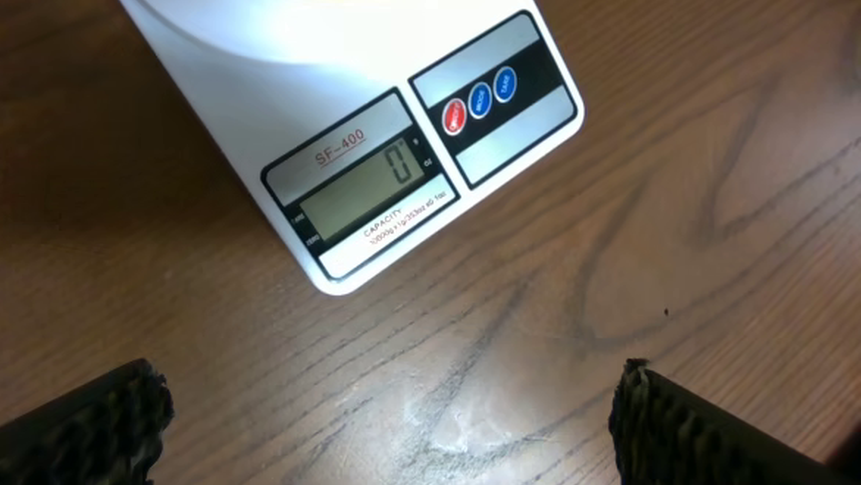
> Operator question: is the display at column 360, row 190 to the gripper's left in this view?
Yes
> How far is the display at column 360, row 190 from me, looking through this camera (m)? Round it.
Maybe 0.20 m.
